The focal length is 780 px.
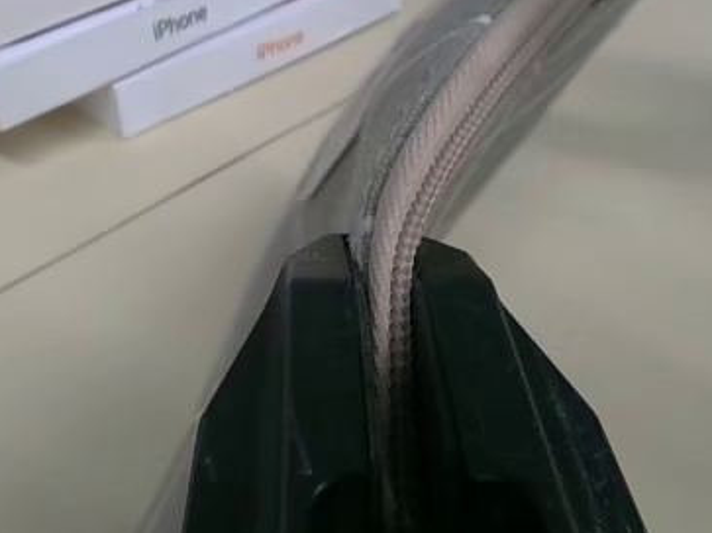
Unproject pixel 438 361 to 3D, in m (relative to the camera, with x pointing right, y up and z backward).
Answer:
(0.007, -0.008, -0.068)

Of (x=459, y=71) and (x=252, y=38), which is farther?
(x=252, y=38)

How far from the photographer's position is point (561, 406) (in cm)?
6.8

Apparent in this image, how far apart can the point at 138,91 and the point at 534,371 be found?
0.875 ft

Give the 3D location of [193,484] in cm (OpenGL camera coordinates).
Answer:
(-1.3, -1.7, -6.2)

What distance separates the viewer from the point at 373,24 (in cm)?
38.4

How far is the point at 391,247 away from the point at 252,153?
0.228 m

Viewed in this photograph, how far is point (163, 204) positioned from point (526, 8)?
0.198 m

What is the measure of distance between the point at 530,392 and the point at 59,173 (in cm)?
26.2

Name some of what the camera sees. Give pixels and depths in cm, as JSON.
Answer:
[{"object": "zipper", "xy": [442, 153], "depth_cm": 8.2}]

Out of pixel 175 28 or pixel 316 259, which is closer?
pixel 316 259

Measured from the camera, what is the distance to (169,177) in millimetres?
286

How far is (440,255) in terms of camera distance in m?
0.078

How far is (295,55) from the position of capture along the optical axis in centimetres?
35.4

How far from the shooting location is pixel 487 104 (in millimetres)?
85

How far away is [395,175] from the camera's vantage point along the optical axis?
0.264 feet

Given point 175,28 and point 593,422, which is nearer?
point 593,422

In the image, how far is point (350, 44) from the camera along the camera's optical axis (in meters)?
0.367
